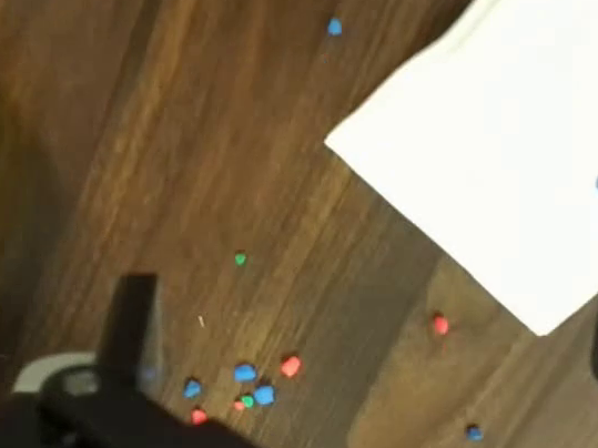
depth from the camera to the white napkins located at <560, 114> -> 0.292 metres
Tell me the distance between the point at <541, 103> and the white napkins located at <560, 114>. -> 0.008 metres
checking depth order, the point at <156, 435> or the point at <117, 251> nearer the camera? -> The point at <156, 435>
